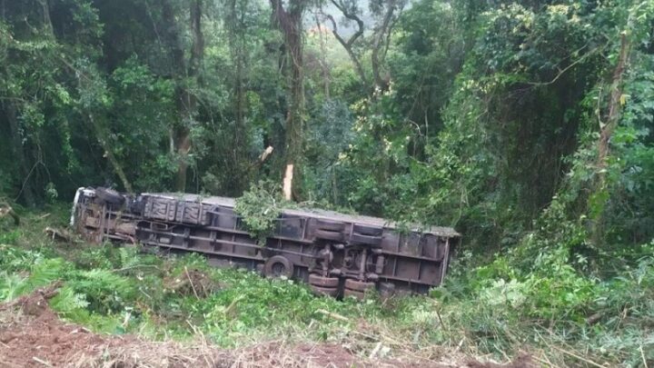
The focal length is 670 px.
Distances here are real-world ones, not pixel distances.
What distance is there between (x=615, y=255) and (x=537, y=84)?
358 cm

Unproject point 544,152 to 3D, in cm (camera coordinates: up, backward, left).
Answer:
(62, -1288, -421)

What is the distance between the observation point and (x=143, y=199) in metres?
16.7

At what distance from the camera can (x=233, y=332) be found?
8062mm

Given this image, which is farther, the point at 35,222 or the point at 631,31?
the point at 35,222

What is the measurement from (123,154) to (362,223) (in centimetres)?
939

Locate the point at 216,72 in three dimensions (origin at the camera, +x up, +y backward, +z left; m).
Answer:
(4.03, -24.02, 3.98)

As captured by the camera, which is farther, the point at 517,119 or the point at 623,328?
the point at 517,119

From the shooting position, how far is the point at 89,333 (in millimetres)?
5930

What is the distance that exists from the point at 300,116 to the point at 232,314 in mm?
11137

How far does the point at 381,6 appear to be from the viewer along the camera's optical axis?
28031mm

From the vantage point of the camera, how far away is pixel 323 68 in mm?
31750

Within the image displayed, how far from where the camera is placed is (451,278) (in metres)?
12.9

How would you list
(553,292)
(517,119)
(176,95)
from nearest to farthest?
(553,292), (517,119), (176,95)

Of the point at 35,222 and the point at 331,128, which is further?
the point at 331,128

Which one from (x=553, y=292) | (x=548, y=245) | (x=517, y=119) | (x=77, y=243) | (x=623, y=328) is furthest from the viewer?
(x=77, y=243)

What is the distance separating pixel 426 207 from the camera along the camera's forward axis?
13.9m

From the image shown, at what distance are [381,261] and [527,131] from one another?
4158 millimetres

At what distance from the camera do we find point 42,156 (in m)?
19.7

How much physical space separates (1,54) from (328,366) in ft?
44.2

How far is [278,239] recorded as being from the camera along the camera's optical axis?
51.5 ft

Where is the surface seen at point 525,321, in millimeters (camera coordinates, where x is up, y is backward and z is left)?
(-1597, -7742, -2310)

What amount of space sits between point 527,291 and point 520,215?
449cm
